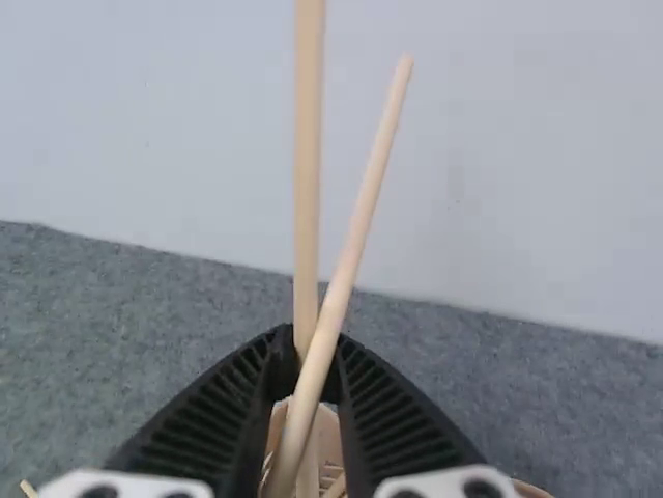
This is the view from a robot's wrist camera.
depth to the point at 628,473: 35.2 cm
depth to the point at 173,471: 8.1 cm
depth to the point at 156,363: 38.7 cm
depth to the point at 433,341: 42.5 cm
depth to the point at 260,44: 33.8 cm
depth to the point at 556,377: 40.8 cm
